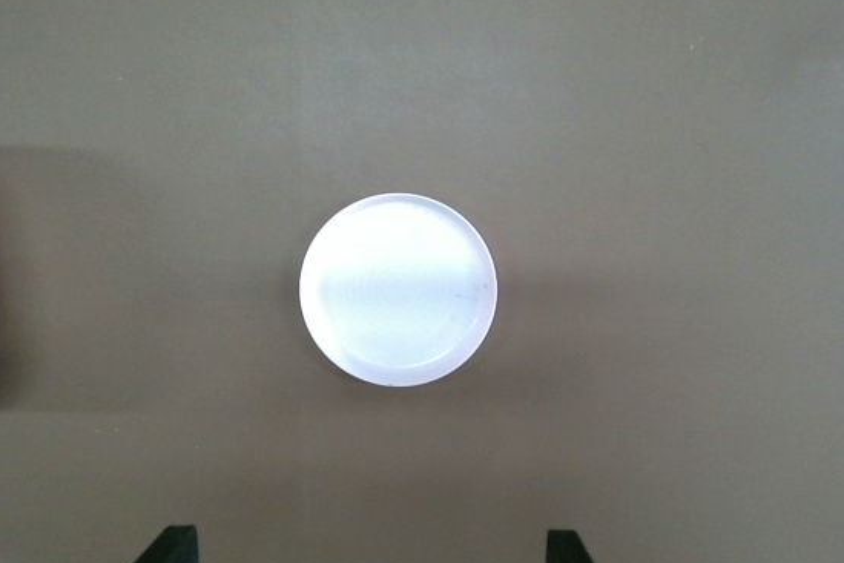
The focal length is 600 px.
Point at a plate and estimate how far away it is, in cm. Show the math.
Location: (399, 272)
Edges: (300, 289), (496, 289)
Size in pixels = 496 - 300 = 196 px
Physical size ≈ 18.5 cm
Distance = focal length * physical size / size in pixels = 600 * 18.5 / 196 = 56.6 cm
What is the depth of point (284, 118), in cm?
53.3
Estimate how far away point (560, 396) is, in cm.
60.4
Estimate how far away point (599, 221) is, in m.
0.56
